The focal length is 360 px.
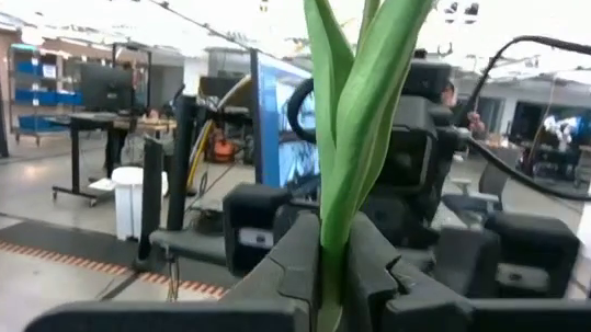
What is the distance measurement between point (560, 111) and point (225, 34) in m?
4.993

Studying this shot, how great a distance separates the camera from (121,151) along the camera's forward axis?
14.269ft

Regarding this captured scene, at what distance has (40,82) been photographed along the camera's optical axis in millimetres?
5704

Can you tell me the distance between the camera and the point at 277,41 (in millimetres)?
5133

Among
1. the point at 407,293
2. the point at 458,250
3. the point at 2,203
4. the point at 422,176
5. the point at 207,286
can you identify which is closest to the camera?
the point at 407,293

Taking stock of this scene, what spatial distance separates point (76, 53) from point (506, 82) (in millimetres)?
6668

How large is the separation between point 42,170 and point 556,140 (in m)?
7.528

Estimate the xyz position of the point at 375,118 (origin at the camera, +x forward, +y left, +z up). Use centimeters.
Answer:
(8.1, -1.8, 1.1)

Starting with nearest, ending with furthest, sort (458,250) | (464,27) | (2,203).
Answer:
(458,250), (2,203), (464,27)

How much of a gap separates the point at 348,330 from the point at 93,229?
383.9 cm

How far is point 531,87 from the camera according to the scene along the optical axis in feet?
16.986

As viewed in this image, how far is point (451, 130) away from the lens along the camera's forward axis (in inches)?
7.14

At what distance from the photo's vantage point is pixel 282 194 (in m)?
0.207

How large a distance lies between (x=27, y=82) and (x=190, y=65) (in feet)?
9.198

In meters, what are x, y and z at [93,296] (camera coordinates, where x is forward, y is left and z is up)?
(2.338, 1.349, -0.873)

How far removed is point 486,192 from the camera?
358.2cm

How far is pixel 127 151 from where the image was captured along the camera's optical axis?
4.590 metres

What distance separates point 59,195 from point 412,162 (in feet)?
16.060

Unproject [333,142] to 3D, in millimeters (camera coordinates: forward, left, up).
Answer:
(87, -9, 6)

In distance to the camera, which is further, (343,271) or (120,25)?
(120,25)

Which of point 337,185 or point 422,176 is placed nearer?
point 337,185

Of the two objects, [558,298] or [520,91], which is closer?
[558,298]

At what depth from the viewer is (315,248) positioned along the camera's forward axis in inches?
3.22
